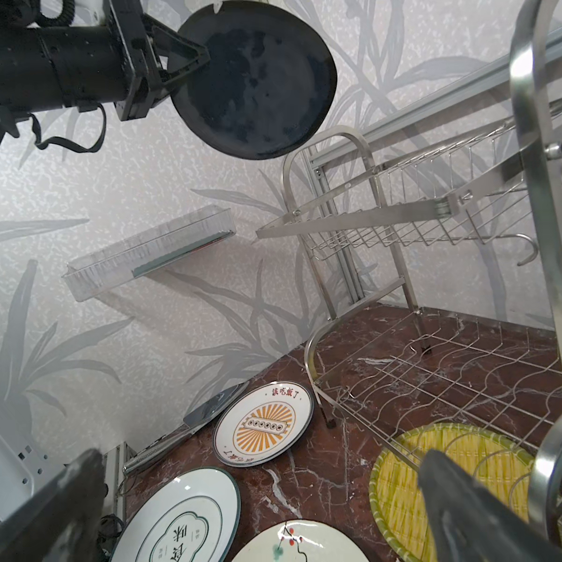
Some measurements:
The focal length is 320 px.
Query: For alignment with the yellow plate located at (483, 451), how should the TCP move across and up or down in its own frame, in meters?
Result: Right by 0.268 m, then down by 0.244 m
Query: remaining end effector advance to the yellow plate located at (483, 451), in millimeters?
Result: 183 mm
